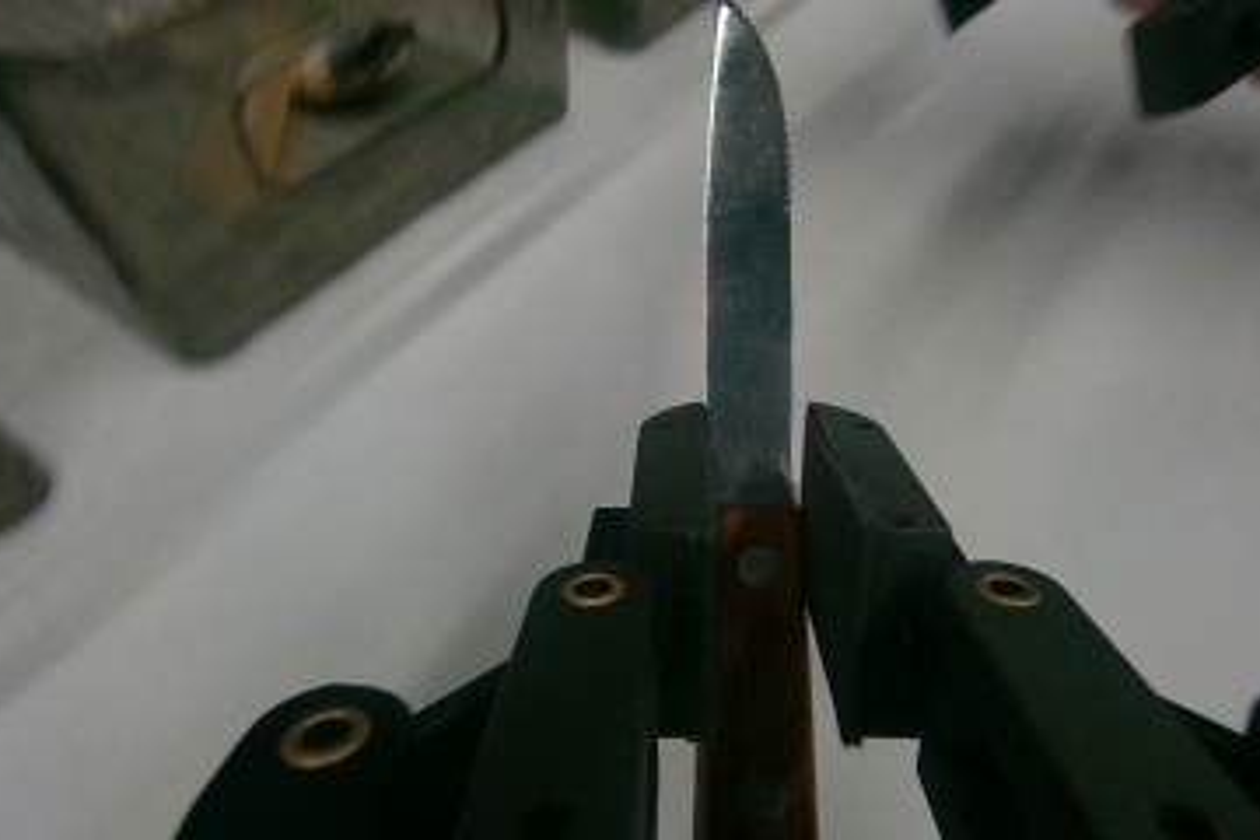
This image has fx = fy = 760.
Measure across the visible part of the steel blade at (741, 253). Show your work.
Physical size ≈ 1.2 cm
Edge pixels: (708, 253), (789, 253)
Size in the image = 789 − 708 = 81 px
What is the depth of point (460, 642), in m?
0.154
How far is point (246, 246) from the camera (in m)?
0.177
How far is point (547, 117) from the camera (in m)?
0.253
